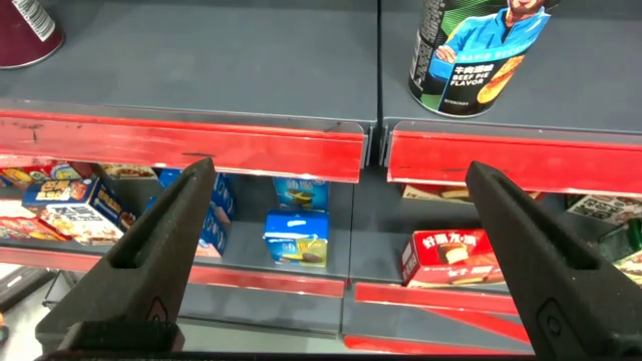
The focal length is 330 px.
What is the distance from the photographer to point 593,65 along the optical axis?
270mm

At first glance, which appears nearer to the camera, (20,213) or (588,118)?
(588,118)

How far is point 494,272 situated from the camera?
20.35 inches

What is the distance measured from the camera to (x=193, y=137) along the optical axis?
25.6 cm

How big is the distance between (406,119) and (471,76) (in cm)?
5.5

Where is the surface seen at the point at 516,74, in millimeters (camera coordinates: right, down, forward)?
(164, -88, 268)

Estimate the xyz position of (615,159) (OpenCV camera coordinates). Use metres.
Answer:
(0.219, -0.015, 0.237)

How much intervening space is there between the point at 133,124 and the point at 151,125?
0.014 meters

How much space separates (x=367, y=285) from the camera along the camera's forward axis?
587 mm

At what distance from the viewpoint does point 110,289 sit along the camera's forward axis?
0.069m

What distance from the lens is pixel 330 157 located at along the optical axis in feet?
0.847

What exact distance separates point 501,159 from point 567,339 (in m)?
0.200

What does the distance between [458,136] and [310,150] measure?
4.47 inches

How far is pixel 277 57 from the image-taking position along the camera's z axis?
0.287m

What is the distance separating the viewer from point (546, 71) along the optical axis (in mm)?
269

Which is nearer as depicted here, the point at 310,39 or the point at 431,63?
the point at 431,63

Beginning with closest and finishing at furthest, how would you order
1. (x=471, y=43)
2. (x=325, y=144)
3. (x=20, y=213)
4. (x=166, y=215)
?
(x=166, y=215), (x=471, y=43), (x=325, y=144), (x=20, y=213)

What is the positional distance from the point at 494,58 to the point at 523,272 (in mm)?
163

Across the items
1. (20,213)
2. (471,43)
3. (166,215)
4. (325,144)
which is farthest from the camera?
(20,213)

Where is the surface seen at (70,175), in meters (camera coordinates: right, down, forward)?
(-0.451, -0.008, 0.594)

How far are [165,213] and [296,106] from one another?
0.180m

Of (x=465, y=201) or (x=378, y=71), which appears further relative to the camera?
(x=465, y=201)

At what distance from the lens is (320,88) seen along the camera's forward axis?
26.8cm
